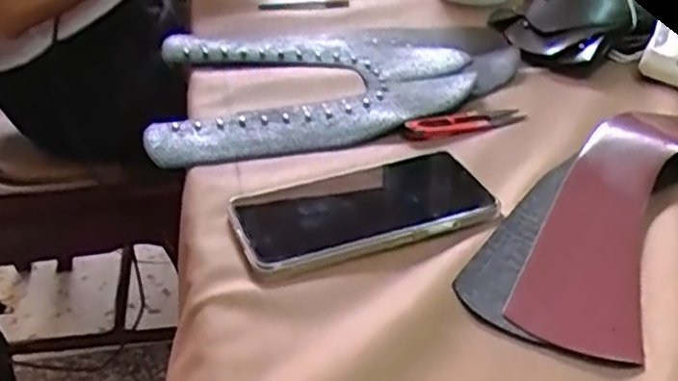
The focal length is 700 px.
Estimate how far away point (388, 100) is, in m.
0.617
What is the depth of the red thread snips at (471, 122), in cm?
56.4
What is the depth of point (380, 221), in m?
0.452
